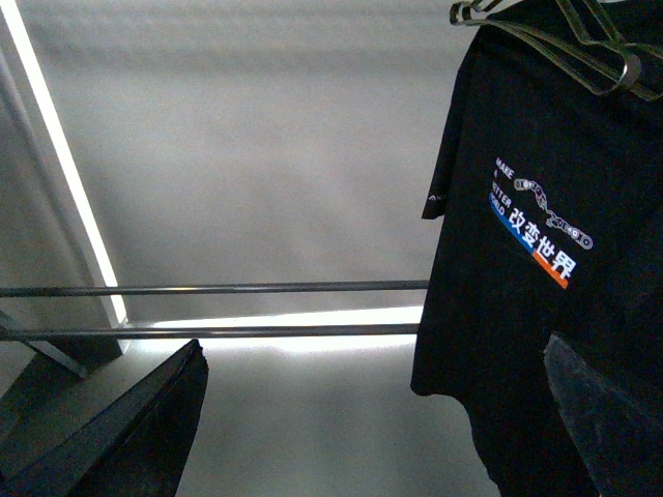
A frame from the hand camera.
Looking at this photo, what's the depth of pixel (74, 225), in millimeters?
Its depth is about 1518 mm.
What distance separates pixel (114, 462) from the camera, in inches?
2.6 in or so.
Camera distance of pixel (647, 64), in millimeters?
I'd estimate 311 mm.
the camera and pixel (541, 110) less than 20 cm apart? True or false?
false
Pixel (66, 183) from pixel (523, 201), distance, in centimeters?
About 152.5 cm, straight-line.
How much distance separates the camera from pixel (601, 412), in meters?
Around 0.081 m.
